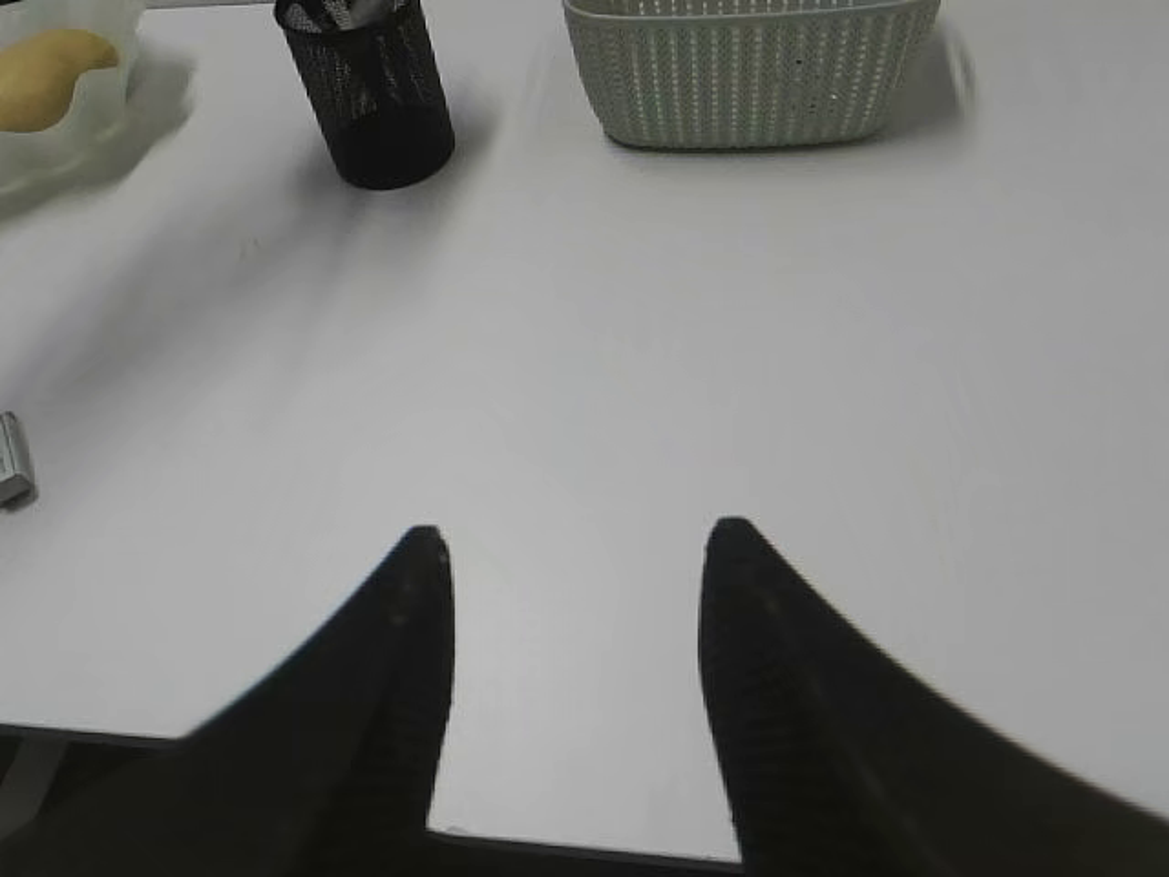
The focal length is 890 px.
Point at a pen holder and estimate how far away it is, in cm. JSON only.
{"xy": [373, 92], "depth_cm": 48.0}
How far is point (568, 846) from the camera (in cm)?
30.4
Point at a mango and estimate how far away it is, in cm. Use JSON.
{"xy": [46, 73], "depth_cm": 56.7}
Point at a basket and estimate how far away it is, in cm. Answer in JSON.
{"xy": [749, 73], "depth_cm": 45.9}
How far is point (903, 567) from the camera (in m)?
0.348
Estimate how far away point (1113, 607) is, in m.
0.329
